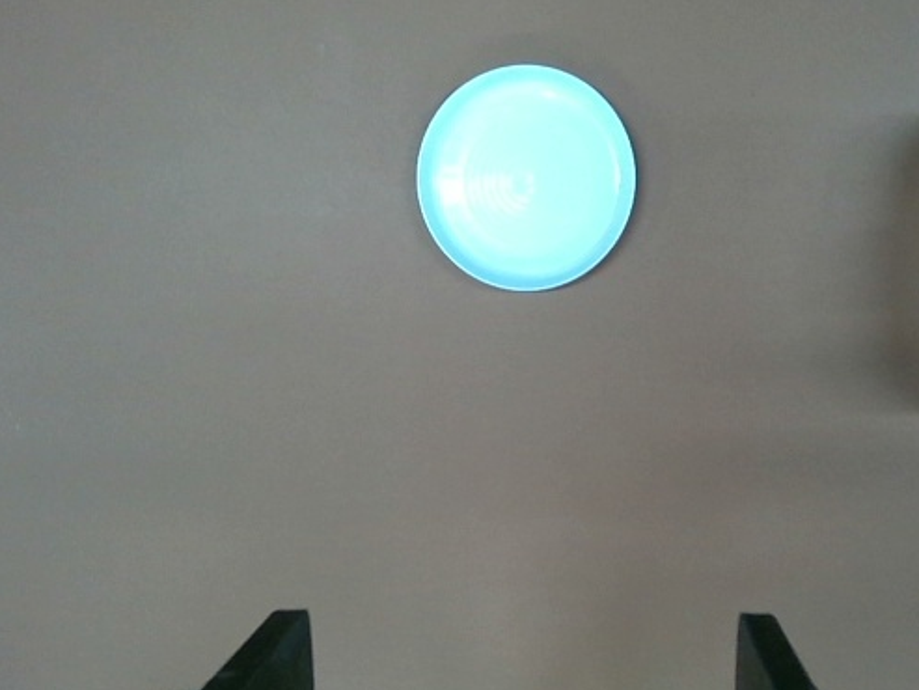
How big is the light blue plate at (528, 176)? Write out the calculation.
True size ≈ 18.6 cm
Edge pixels: (526, 66), (526, 289)
Apparent size = 289 − 66 = 223 px
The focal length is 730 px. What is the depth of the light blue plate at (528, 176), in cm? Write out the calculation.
Depth = focal length × true size ÷ apparent size = 730 × 18.6 ÷ 223 = 60.9 cm
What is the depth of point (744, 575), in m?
0.687
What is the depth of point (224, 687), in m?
0.118
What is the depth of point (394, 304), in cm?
65.7
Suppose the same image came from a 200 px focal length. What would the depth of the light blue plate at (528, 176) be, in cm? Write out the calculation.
Depth = focal length × true size ÷ apparent size = 200 × 18.6 ÷ 223 = 16.7 cm
